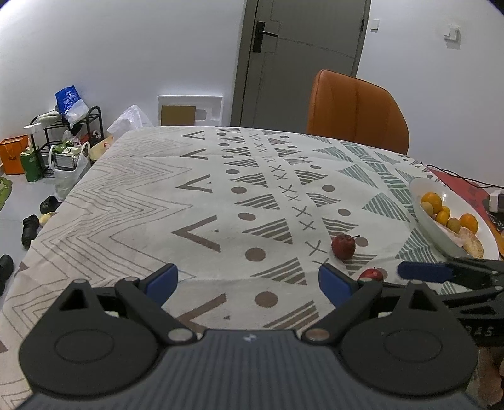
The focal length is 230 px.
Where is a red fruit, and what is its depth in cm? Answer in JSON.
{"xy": [343, 244], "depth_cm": 21.1}
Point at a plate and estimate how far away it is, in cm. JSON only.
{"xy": [420, 185], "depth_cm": 31.8}
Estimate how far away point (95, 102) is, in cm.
132.2
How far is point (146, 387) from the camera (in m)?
0.04
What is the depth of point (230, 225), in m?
0.23
